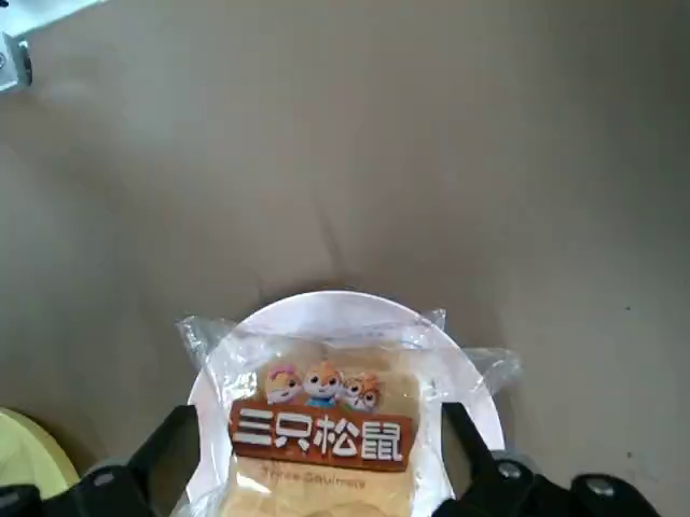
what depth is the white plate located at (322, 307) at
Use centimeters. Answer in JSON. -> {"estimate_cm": 24.9}
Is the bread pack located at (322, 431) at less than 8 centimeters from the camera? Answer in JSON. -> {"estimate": false}
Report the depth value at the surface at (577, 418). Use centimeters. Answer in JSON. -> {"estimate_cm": 23.7}
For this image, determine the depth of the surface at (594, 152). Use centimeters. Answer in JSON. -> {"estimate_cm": 24.4}
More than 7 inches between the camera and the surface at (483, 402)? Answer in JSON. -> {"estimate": true}
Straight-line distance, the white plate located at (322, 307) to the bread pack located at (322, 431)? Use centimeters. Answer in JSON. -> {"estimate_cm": 9.5}
